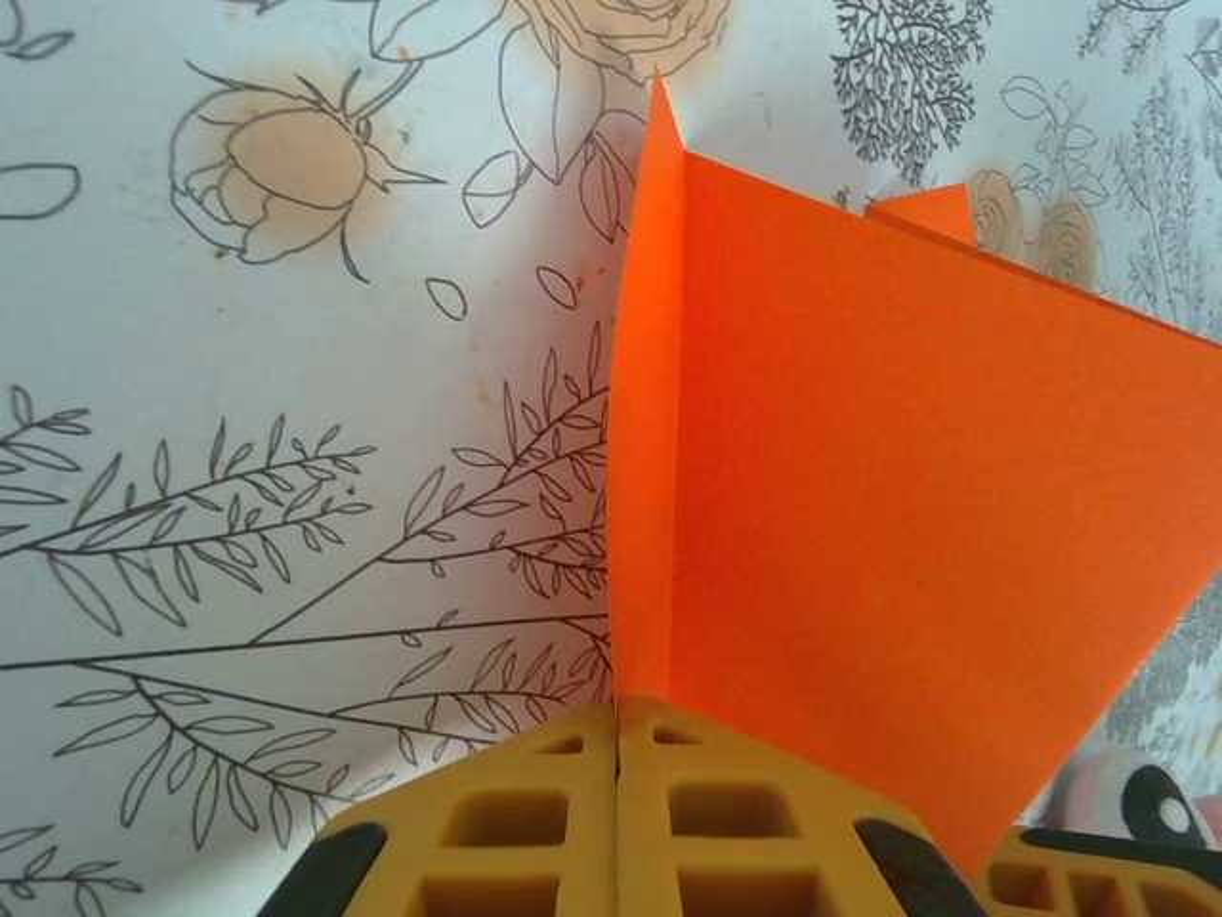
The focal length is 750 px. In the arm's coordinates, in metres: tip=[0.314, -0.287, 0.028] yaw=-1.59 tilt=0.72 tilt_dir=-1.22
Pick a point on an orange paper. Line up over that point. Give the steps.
Orange paper: at (913, 505)
Spot straight below the gripper: (537, 684)
Error right in the image: about 0.038 m
Error up in the image: about 0.026 m
Image right, in the arm's axes = (cos(yaw), sin(yaw)) = (cos(-1.59), sin(-1.59)) = (-0.019, -1.000)
Image up, in the arm's axes = (-sin(yaw), cos(yaw)) = (1.000, -0.019)
Move = error right * image right + error up * image up = 0.038 * (-0.019, -1.000) + 0.026 * (1.000, -0.019) = (0.025, -0.038) m
Goal = tip + move = (0.314, -0.287) + (0.025, -0.038) = (0.339, -0.325) m
Length of the move = sqrt(0.025^2 + (-0.038)^2) = 0.045 m
Lined up to begin with (within 0.02 m)? 0.045 >= 0.02, so no
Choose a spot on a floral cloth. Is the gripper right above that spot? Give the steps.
Floral cloth: at (312, 237)
Spot straight below the gripper: (537, 684)
Error right in the image: about -0.026 m
Error up in the image: about 0.061 m
Image right, in the arm's axes = (cos(yaw), sin(yaw)) = (cos(-1.59), sin(-1.59)) = (-0.019, -1.000)
Image up, in the arm's axes = (-sin(yaw), cos(yaw)) = (1.000, -0.019)
Move = error right * image right + error up * image up = -0.026 * (-0.019, -1.000) + 0.061 * (1.000, -0.019) = (0.061, 0.025) m
Goal = tip + move = (0.314, -0.287) + (0.061, 0.025) = (0.375, -0.262) m
Length of the move = sqrt(0.061^2 + 0.025^2) = 0.066 m
Lined up (within 0.02 m)? 0.066 >= 0.02, so no
